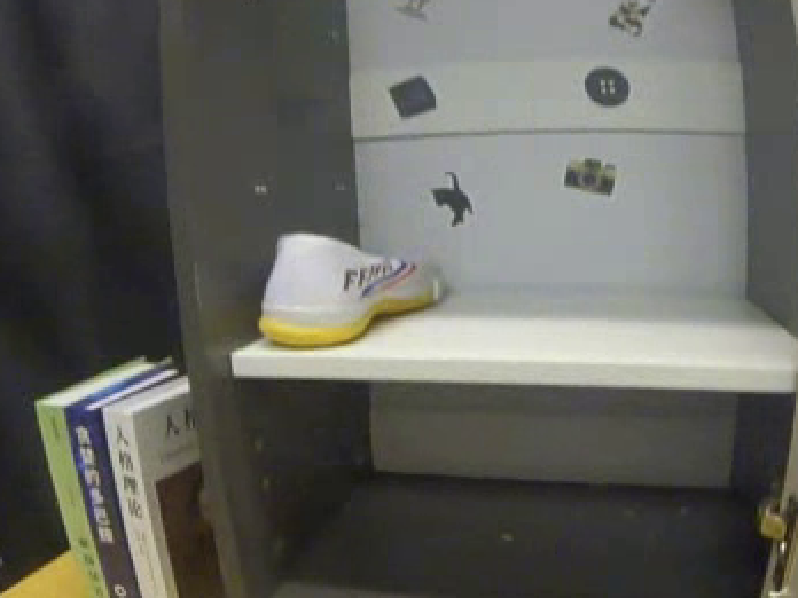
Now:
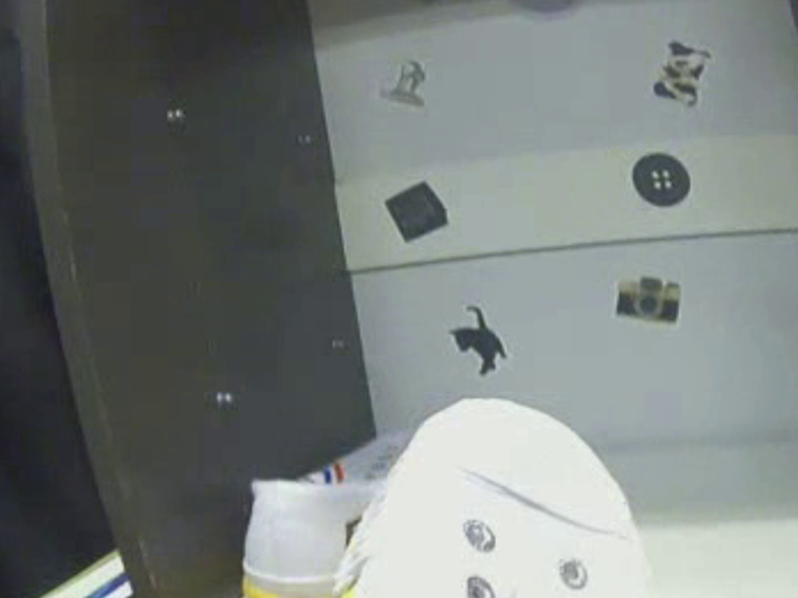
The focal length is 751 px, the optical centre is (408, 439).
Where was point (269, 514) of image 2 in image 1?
[289, 259]
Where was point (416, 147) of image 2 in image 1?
[417, 50]
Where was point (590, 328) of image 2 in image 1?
[542, 195]
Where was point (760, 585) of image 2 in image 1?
[647, 345]
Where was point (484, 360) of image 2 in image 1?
[455, 214]
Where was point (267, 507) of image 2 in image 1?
[288, 254]
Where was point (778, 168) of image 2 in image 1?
[702, 86]
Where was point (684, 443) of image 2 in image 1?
[614, 289]
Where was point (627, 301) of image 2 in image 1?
[572, 176]
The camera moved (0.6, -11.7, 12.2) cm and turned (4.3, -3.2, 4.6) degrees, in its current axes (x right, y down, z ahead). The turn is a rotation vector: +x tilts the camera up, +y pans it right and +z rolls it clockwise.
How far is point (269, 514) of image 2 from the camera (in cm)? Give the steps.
Match in image 1: (289, 259)
Lens distortion: too large to triangulate
Depth by eye ≈ 31.8 cm
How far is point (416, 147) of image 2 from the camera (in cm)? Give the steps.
Match in image 1: (417, 50)
Lens distortion: too large to triangulate
Depth by eye ≈ 49.2 cm
